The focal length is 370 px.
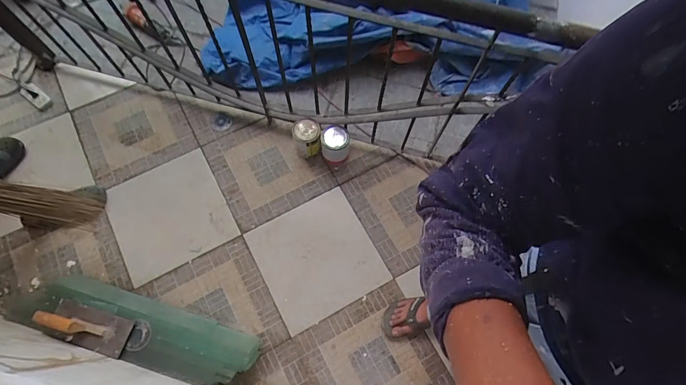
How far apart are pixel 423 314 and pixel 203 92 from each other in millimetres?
1112

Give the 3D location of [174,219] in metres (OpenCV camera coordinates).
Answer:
(-0.588, 0.094, 1.294)

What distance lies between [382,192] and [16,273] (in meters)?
1.276

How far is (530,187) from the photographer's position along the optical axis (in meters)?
0.262

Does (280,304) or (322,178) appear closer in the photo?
(280,304)

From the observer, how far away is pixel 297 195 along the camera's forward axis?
4.454ft

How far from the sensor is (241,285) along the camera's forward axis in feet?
4.091

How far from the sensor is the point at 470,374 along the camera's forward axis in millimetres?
220

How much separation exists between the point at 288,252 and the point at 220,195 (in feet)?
1.086

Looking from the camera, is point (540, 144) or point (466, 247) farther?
point (466, 247)

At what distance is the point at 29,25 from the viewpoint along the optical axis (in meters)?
1.377

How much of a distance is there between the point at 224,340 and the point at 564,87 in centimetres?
114.6

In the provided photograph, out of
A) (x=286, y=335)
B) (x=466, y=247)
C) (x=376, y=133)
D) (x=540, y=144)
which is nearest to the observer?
(x=540, y=144)

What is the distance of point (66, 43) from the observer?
1.425 meters

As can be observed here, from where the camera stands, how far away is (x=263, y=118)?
1.440 m

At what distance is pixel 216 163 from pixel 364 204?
0.577 metres

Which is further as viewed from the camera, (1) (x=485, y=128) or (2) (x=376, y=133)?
(2) (x=376, y=133)

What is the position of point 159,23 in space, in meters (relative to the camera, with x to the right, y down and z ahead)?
(-0.819, -0.756, 1.652)

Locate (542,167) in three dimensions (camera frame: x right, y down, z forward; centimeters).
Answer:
(13.5, -1.7, 25.0)

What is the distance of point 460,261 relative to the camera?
0.286m

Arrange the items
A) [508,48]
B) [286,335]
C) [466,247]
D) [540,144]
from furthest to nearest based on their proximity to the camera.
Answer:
1. [286,335]
2. [508,48]
3. [466,247]
4. [540,144]

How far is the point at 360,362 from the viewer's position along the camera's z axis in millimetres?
1169

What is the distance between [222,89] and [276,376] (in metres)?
1.005
